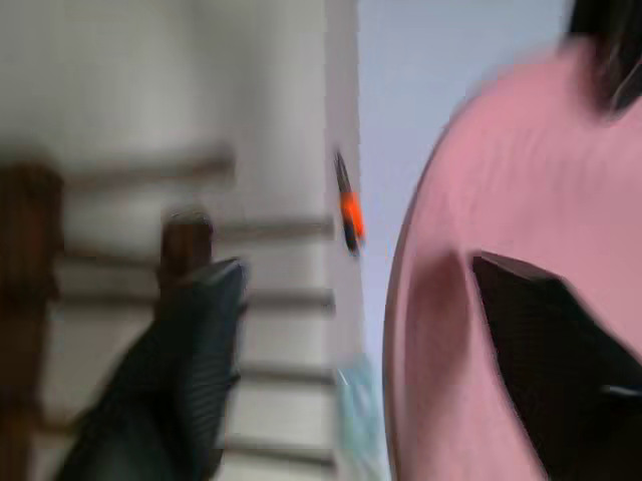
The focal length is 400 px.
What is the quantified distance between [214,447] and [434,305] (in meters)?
0.061

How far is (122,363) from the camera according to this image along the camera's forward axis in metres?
0.064

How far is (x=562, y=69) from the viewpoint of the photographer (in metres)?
0.143

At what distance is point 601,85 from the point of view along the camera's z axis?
143mm

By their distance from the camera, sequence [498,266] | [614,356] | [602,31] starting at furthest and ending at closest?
1. [602,31]
2. [498,266]
3. [614,356]

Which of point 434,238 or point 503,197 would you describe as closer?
point 434,238

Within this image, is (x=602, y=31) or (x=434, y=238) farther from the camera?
(x=602, y=31)

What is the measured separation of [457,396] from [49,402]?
0.155m

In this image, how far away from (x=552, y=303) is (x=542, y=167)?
94 mm

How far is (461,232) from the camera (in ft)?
0.345

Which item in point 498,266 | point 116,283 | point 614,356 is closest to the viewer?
point 614,356

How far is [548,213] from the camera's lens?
148 millimetres

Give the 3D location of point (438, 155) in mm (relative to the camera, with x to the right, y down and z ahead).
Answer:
(33, -22, 105)

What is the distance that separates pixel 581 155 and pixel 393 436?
0.138m

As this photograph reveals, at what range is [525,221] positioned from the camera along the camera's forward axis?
142 millimetres

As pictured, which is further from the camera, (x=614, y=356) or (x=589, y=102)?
(x=589, y=102)

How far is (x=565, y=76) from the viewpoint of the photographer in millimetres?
144

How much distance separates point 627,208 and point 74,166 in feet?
0.780

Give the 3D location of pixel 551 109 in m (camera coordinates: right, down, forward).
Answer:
(0.085, -0.047, 0.142)

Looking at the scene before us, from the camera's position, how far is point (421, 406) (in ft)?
0.308

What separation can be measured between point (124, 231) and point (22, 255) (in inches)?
2.40

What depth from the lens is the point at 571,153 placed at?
0.504ft

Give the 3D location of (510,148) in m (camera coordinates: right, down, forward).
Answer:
(0.069, -0.033, 0.140)
